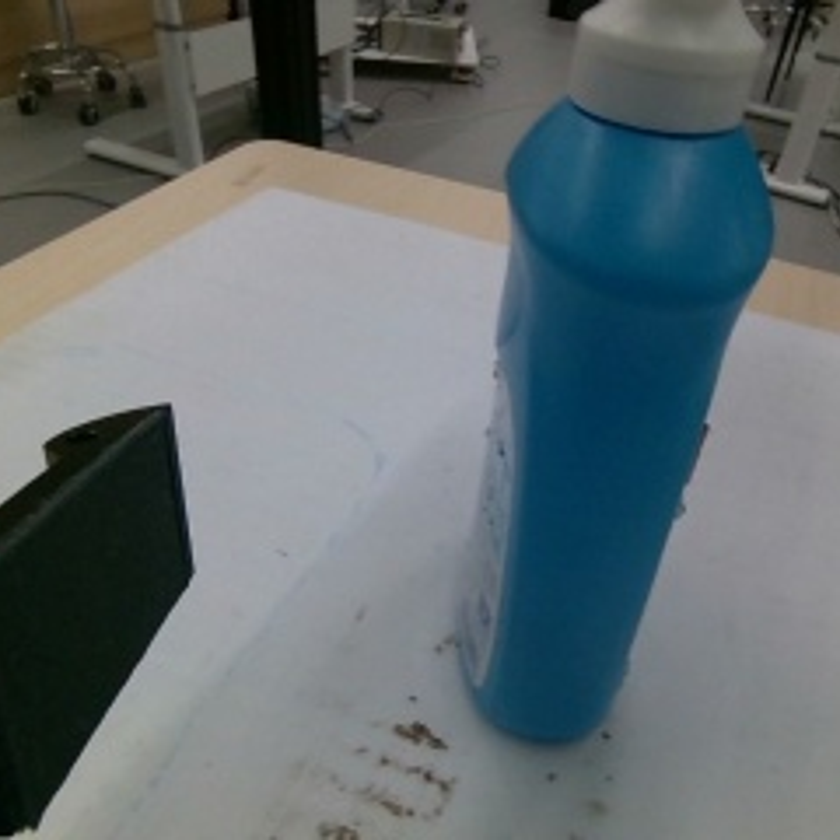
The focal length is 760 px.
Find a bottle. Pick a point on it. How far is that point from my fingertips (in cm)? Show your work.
Where the fingertips would meet: at (534, 469), depth ≈ 11.4 cm
Bottle: at (642, 211), depth ≈ 13.2 cm
Ahead = object depth - fingertip depth = 13.2 - 11.4 = 1.8 cm
Right of the fingertips ≈ 2.0 cm
Down from the fingertips ≈ -4.4 cm
Total distance = √(ahead² + right² + down²) = √(1.8² + 2.0² + (-4.4)²) = 5.2 cm
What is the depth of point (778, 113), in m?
2.653
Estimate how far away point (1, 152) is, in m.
2.221
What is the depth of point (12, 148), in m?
2.241
